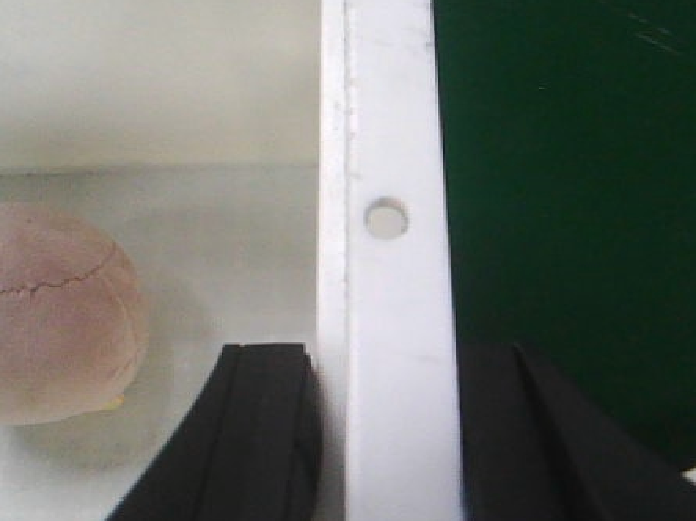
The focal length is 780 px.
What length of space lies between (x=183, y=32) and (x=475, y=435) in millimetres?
209

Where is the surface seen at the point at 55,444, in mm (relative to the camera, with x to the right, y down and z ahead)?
(-111, 70, 309)

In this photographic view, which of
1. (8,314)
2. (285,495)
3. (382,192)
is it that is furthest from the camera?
(8,314)

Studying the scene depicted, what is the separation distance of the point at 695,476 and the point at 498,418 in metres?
0.309

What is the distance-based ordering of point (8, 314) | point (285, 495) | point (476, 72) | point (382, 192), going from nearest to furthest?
point (285, 495)
point (382, 192)
point (8, 314)
point (476, 72)

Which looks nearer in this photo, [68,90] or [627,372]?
[68,90]

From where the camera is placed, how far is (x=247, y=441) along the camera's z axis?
90 mm

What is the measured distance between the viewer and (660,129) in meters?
0.438

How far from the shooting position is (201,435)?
0.300 feet

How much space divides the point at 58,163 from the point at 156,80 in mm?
81

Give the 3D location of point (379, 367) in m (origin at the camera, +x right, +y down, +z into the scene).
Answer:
(0.004, 0.013, 0.098)

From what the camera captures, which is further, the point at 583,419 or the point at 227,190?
the point at 227,190

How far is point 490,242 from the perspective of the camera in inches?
16.33

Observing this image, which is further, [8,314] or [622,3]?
[622,3]

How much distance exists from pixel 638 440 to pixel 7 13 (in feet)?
1.089

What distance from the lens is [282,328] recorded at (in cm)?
35.9

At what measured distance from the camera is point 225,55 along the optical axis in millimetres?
275

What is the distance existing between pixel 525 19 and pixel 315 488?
16.75 inches

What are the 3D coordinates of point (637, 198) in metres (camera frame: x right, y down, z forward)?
(0.159, -0.034, 0.421)

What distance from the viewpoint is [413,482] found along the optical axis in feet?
0.296

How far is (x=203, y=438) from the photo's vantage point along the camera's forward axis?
91 mm

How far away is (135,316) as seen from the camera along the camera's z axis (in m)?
0.274

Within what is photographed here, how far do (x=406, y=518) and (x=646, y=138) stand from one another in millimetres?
397
